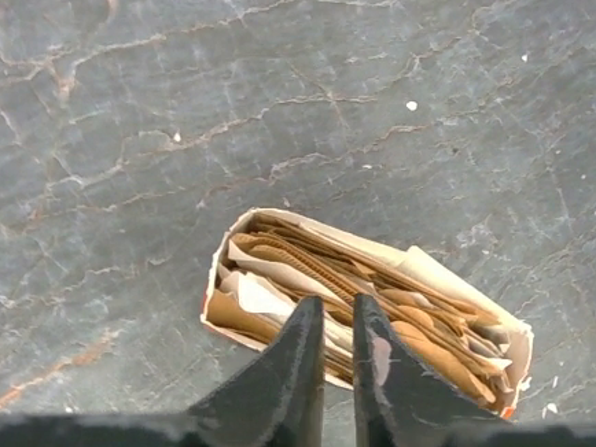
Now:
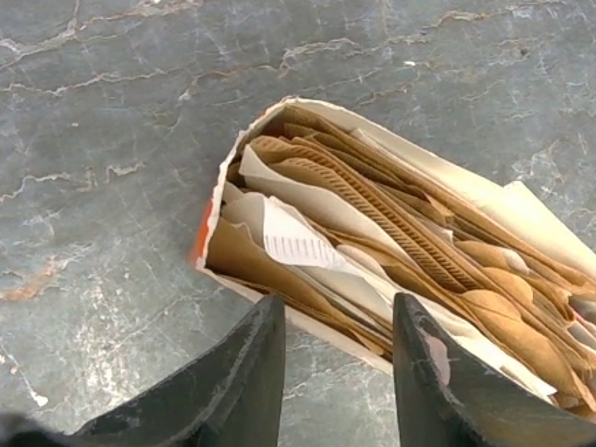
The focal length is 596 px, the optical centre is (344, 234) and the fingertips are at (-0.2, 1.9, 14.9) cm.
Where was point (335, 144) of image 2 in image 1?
[288, 234]
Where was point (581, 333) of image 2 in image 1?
[478, 347]
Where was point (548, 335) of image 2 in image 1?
[450, 350]
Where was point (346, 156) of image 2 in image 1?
[296, 241]
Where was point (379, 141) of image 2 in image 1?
[317, 230]
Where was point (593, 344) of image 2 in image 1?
[487, 354]
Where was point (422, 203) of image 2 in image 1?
[351, 267]
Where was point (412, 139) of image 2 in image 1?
[369, 222]
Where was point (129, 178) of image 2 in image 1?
[162, 267]
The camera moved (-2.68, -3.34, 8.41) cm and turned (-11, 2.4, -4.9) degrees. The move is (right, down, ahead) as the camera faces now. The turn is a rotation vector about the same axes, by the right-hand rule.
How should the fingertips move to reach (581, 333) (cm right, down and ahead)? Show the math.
In image 1: (478, 347)
Lens distortion: small
Corrected for the turn = (478, 347) rotated by (11, -2.4, 4.9) degrees = (445, 241)
Shift in x = 445 − 581 = -136 px
Pixels from centre = 445 − 344 = 101 px
Depth = (focal length × move right − pixels from centre × move ahead) ÷ shift = (596 × (-2.68) − 101 × 8.41) ÷ (-136) = (-1597.28 − 849.41) ÷ (-136) = -2446.69 ÷ (-136) = 18.0 cm
Right of the camera = (x − centre x) × depth ÷ focal length = (581 − 344) × 18.0 ÷ 596 = 7.2 cm
Down from the camera = (y − centre y) × depth ÷ focal length = (333 − 234) × 18.0 ÷ 596 = 3.0 cm
Offset = (right, down, depth) − fingertips = (7.2, 3.0, 18.0) − (-0.2, 1.9, 14.9) = (7.4, 1.1, 3.1) cm
Between the fingers? no
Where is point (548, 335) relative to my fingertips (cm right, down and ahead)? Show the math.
In image 1: (450, 350)
Lens distortion: small
Corrected for the turn = (450, 350) rotated by (11, -2.4, 4.9) degrees = (417, 241)
Shift in x = 417 − 548 = -131 px
Pixels from centre = 417 − 344 = 73 px
Depth = (focal length × move right − pixels from centre × move ahead) ÷ shift = (596 × (-2.68) − 73 × 8.41) ÷ (-131) = (-1597.28 − 613.93) ÷ (-131) = -2211.21 ÷ (-131) = 16.9 cm
Right of the camera = (x − centre x) × depth ÷ focal length = (548 − 344) × 16.9 ÷ 596 = 5.8 cm
Down from the camera = (y − centre y) × depth ÷ focal length = (335 − 234) × 16.9 ÷ 596 = 2.9 cm
Offset = (right, down, depth) − fingertips = (5.8, 2.9, 16.9) − (-0.2, 1.9, 14.9) = (6.0, 1.0, 2.0) cm
Between the fingers? no
